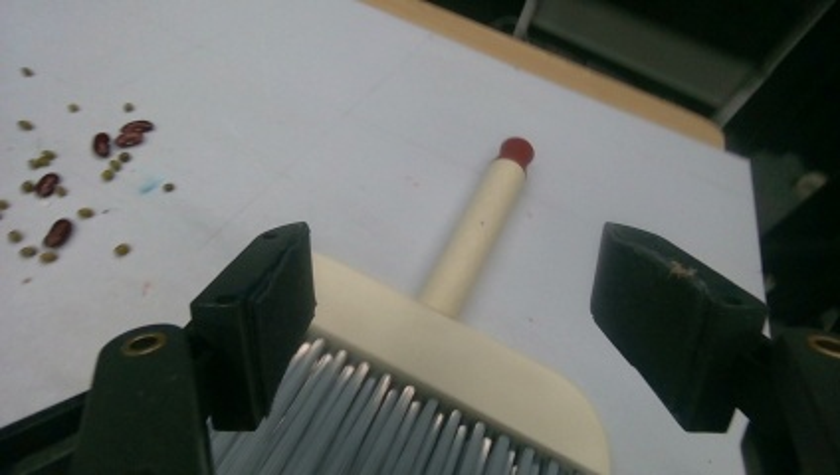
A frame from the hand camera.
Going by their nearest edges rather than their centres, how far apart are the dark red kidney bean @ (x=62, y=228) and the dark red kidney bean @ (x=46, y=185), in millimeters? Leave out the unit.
20
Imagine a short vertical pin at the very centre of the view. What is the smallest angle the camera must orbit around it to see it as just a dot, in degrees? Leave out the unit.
39
